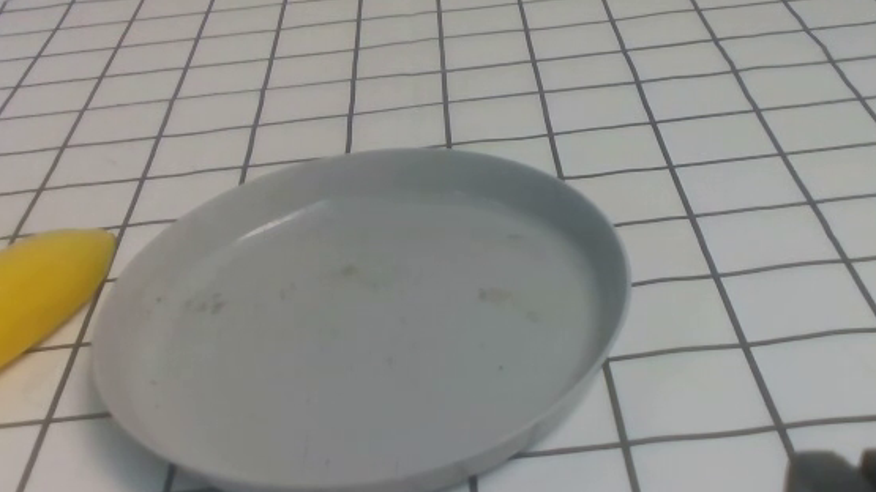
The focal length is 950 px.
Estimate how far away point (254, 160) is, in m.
0.455
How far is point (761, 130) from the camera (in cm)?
43.8
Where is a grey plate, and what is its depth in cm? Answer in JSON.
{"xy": [370, 320], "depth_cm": 35.8}
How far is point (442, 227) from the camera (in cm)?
39.7
